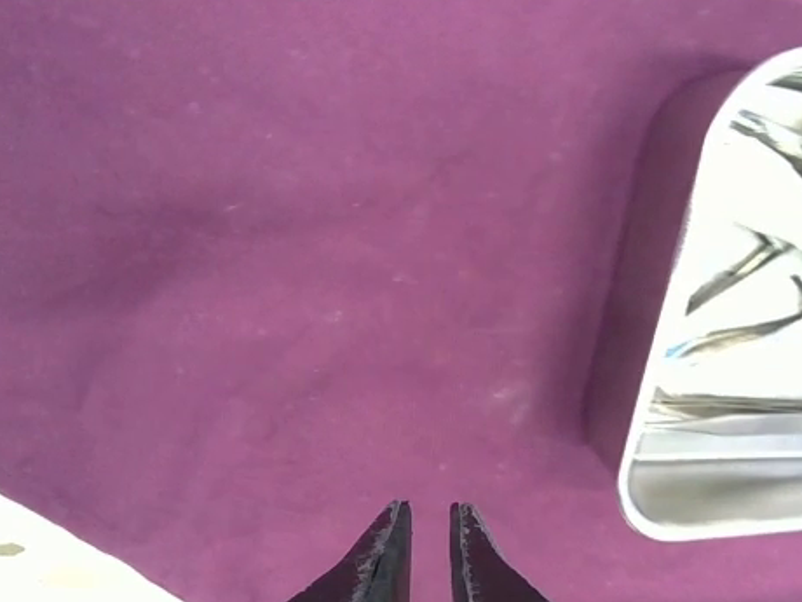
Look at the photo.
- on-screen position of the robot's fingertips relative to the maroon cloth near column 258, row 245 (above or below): below
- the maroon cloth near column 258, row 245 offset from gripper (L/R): left 5.4 centimetres
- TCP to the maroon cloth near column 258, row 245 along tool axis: 8.9 centimetres
